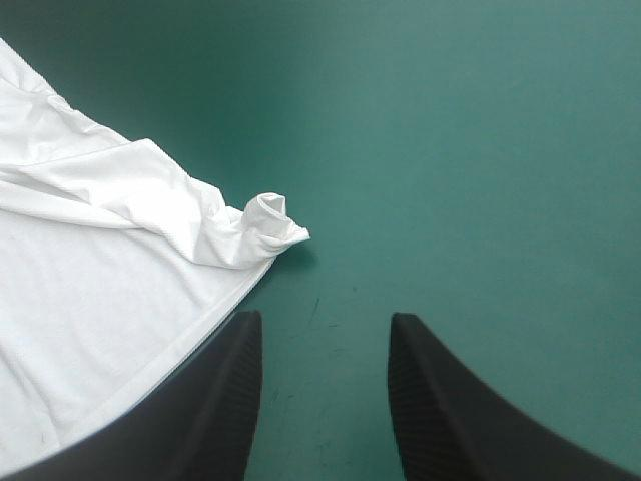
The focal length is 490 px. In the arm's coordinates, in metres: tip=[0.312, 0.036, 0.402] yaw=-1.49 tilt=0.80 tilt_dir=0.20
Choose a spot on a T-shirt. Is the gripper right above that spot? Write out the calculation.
T-shirt: pixel (89, 272)
Going straight down, the gripper lands at: (363, 419)
Gap right in the picture ≈ -0.262 m
Gap up in the picture ≈ 0.128 m
Picture right, in the arm's axes = (cos(yaw), sin(yaw)) = (cos(-1.49), sin(-1.49)) = (0.081, -0.997)
Picture up, in the arm's axes = (-sin(yaw), cos(yaw)) = (0.997, 0.081)
Move = gap right · picture right + gap up · picture up = -0.262 · (0.081, -0.997) + 0.128 · (0.997, 0.081) = (0.106, 0.272) m
New position = tip + move = (0.312, 0.036) + (0.106, 0.272) = (0.418, 0.308) m
Distance to move = √(0.106² + 0.272²) = 0.292 m
Lined up (within 0.02 m)? 0.292 ≥ 0.02, so no
